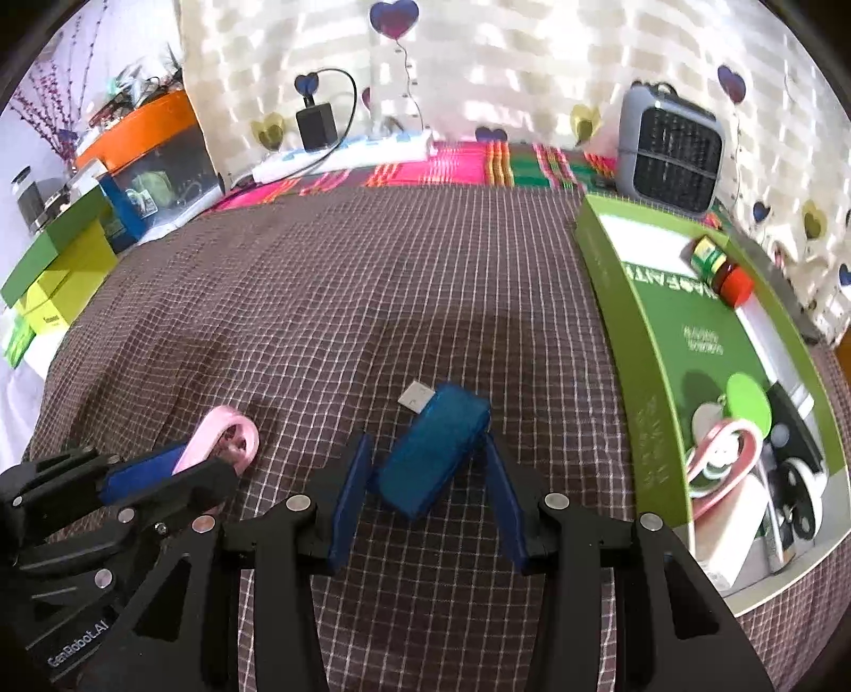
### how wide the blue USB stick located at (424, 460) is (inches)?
Close to 0.9 in.

